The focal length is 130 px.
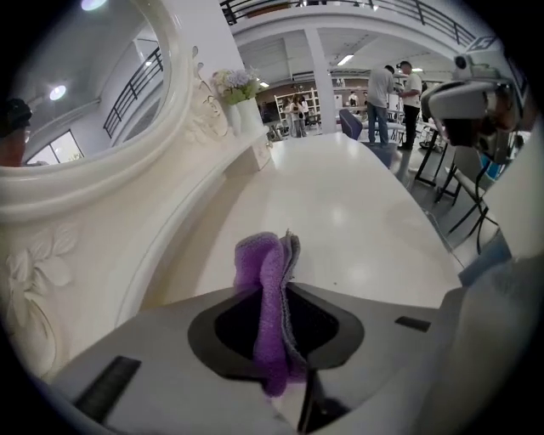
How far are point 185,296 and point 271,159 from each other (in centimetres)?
39.7

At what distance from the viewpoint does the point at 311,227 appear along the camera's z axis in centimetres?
16.5

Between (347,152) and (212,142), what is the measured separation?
0.370m

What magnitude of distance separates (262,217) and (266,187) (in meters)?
0.090

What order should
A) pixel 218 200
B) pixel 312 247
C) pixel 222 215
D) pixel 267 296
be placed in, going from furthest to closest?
pixel 218 200
pixel 222 215
pixel 312 247
pixel 267 296

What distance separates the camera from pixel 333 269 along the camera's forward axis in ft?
0.393

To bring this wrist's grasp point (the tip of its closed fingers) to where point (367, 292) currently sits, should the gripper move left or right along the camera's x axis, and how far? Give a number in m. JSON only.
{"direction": "right", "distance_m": 0.082}

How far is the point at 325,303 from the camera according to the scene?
0.064 m

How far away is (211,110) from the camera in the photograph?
0.873 feet

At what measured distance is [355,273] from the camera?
11.0 centimetres

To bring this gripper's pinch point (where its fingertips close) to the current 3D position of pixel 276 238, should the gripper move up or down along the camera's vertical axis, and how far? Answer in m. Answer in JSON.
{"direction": "up", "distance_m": 0.035}

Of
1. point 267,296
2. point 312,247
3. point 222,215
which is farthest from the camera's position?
point 222,215

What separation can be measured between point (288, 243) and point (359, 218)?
10.9cm

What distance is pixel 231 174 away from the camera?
34.7 centimetres

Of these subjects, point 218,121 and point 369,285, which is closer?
point 369,285

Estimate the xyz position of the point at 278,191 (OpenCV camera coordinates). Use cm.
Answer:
(1.1, -5.1, 24.2)

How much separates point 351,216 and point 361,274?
0.268 ft

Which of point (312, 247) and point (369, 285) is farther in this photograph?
point (312, 247)

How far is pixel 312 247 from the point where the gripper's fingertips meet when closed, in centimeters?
5.5

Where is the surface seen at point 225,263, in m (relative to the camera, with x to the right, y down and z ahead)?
(-0.061, 0.060, 0.157)

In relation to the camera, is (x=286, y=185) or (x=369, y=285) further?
(x=286, y=185)

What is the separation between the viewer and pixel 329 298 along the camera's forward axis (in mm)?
69

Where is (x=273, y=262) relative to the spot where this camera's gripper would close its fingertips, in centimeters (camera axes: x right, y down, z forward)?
(-0.7, -1.7, -0.7)

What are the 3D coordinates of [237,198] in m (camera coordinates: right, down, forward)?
(-0.074, -0.041, 0.263)

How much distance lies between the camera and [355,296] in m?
0.096

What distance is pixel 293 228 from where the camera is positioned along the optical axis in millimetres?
171

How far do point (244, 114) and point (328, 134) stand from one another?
1.157 feet
